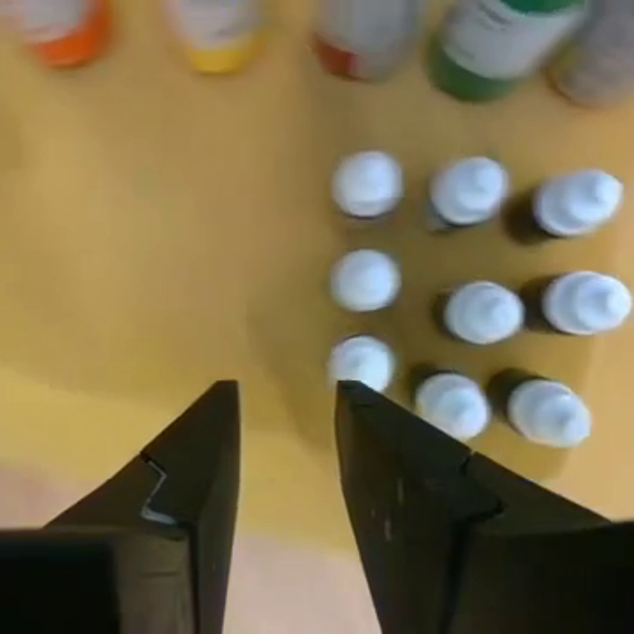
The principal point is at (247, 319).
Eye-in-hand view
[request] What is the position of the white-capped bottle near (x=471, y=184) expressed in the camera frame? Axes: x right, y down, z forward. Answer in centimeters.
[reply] 6.0, -3.5, 15.1
